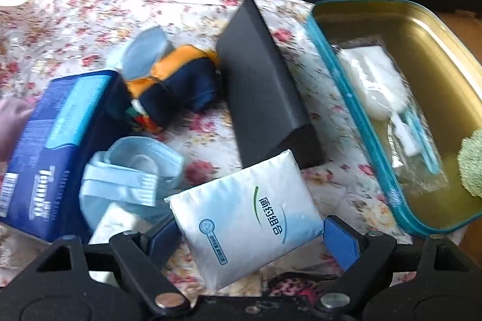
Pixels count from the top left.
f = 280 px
Grasp planning: width of the white tissue packet near <239, 221>? Measure in centimetres.
Answer: 5
What's the range from the camera to the white tissue packet near <239, 221>? Measure in centimetres.
Answer: 13
